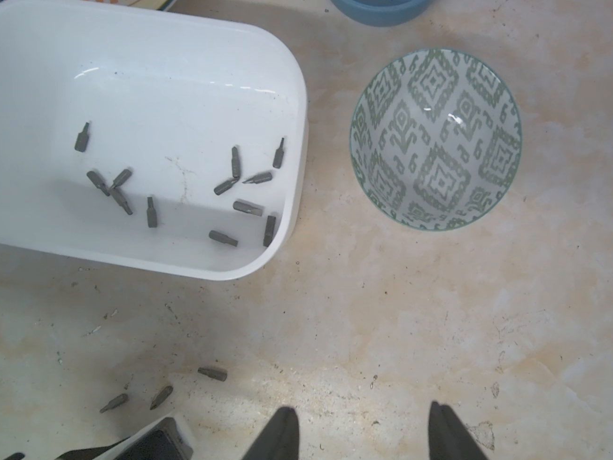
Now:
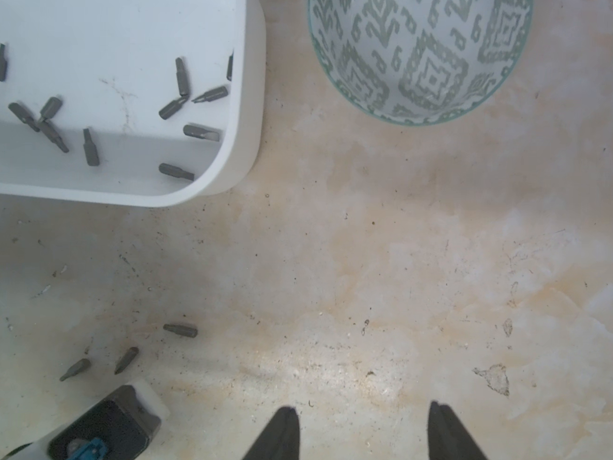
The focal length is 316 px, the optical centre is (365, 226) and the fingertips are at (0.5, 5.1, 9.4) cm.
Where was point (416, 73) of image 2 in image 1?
[428, 176]
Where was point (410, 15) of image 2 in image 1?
[426, 131]
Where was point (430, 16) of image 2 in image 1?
[442, 133]
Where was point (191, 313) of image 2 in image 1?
[222, 359]
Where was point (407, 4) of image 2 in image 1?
[424, 123]
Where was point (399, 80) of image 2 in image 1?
[414, 180]
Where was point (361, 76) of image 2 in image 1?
[384, 177]
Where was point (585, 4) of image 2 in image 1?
[565, 131]
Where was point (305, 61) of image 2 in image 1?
[337, 156]
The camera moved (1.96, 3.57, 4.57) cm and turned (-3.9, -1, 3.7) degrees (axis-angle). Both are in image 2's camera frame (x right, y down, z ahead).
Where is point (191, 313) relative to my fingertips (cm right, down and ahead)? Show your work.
Same point in image 1: (222, 359)
Lens distortion: small
Without the rotation = (222, 359) rotated by (3.9, 1, -3.7) degrees = (240, 342)
Disparity in x = 240 - 191 = 49 px
Pixels from centre = 240 - 365 = -125 px
Depth = (focal length * move right - pixels from centre * move ahead) / disparity = (316 * 1.96 - (-125) * 4.57) / 49 = (619.36 - (-571.25)) / 49 = 1190.61 / 49 = 24.3 cm
Right of the camera: about -13.4 cm
Down from the camera: about 6.2 cm
From the fingertips = (right, down, depth) - fingertips = (-13.4, 6.2, 24.3) - (0.5, 5.1, 9.4) = (-13.9, 1.1, 14.9) cm
Between the fingers? no
